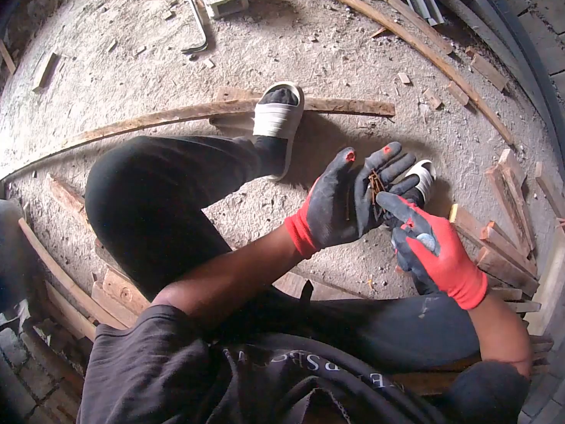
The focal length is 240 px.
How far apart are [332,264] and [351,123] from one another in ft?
1.49

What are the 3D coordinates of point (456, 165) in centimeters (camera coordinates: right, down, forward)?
(66.4, -18.3, 71.7)

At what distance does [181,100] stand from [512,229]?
1.48 meters

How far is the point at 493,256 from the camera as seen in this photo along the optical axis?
2.162ft

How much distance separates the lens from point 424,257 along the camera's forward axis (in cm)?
21.4

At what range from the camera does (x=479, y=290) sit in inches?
7.91

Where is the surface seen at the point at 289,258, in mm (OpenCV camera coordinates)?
(9, 64, 320)

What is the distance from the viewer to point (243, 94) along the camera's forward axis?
63.7cm

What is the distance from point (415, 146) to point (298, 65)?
494mm

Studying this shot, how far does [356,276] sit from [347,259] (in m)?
0.07

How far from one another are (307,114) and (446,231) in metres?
0.59

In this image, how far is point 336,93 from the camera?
2.257ft

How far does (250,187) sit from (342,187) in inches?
17.32

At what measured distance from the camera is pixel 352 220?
1.023ft

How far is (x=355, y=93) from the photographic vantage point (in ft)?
2.27

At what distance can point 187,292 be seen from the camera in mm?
282

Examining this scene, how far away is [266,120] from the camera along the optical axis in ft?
1.85

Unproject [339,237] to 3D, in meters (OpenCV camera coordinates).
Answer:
(0.078, 0.035, 0.316)
